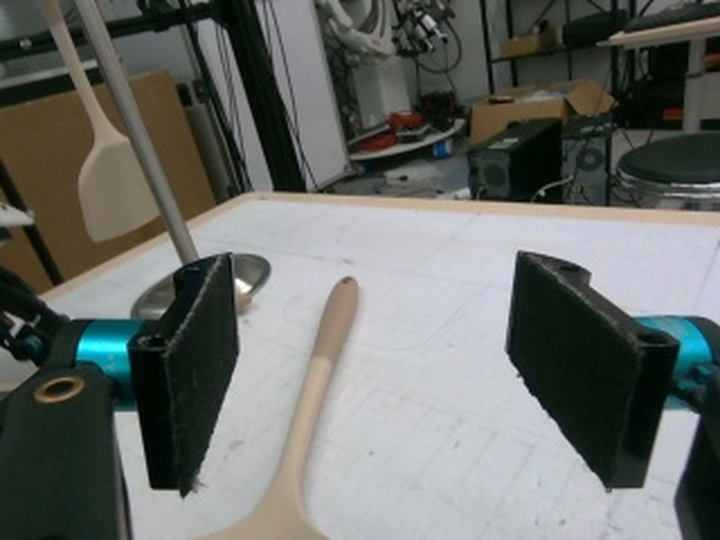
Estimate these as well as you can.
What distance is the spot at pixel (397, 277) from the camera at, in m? It's roughly 0.425 m from the lens.
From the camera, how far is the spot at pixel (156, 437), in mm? Somewhere near 69 mm.
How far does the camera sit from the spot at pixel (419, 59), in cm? About 365.0 cm from the camera.
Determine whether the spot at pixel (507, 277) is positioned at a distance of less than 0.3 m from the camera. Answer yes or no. no
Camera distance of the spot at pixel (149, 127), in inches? That's 79.4 in.
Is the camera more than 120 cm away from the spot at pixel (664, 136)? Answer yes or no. yes
